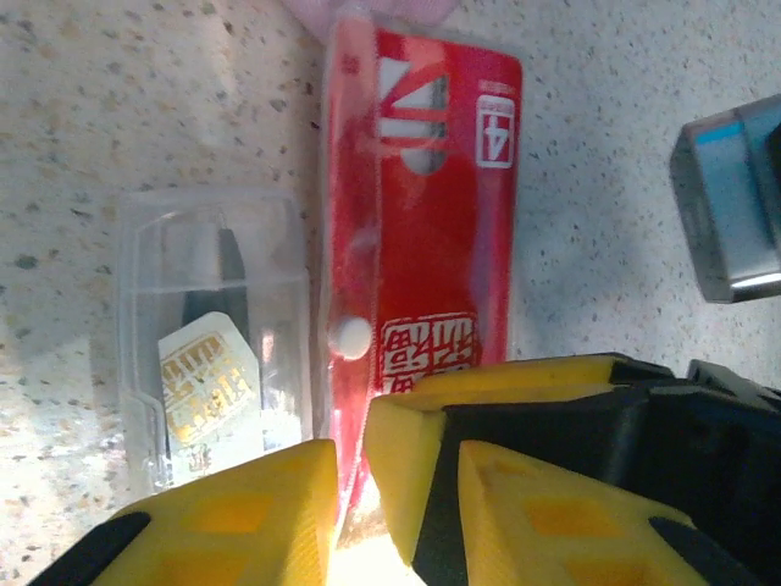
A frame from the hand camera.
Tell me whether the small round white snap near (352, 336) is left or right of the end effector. Left
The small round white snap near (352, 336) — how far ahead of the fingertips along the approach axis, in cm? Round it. About 5 centimeters
